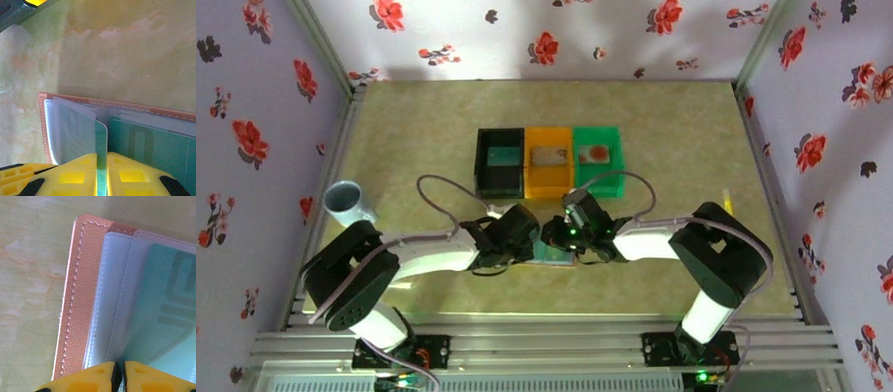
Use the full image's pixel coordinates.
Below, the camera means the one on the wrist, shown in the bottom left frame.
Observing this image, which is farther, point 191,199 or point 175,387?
point 191,199

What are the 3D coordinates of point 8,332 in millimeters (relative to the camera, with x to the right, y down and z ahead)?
(-39, 17, 86)

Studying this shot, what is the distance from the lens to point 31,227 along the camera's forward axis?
0.085 metres

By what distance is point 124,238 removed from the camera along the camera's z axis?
3.10 inches

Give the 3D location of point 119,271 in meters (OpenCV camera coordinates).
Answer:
(0.009, -0.010, 0.080)

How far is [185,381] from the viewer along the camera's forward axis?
0.207 ft

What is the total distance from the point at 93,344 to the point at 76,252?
1.65 inches

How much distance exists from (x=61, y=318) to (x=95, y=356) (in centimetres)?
2.3

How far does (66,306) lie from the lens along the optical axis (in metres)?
0.087

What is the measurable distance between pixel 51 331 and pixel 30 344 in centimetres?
1.0

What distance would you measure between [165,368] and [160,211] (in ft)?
0.265

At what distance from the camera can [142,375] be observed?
0.231 ft

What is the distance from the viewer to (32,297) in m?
0.087

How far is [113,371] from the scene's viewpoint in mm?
75

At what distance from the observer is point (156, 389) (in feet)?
0.201

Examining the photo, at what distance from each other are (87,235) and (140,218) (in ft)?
0.103

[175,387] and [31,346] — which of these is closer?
[175,387]

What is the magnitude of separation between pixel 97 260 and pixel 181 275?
3.8cm

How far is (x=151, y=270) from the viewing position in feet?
0.261

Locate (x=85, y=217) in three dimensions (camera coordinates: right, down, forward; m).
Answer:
(-0.005, -0.034, 0.085)
